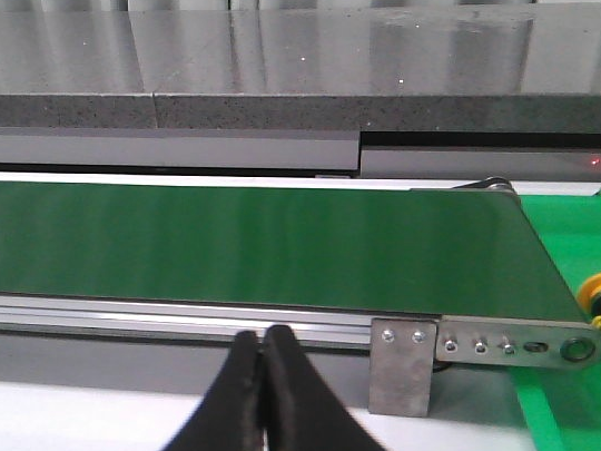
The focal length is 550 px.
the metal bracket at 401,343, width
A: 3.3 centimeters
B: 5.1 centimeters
A
